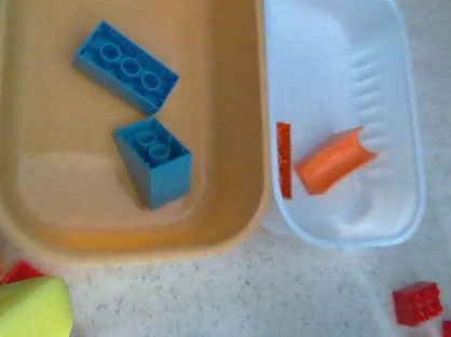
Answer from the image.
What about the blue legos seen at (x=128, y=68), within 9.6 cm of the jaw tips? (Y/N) N
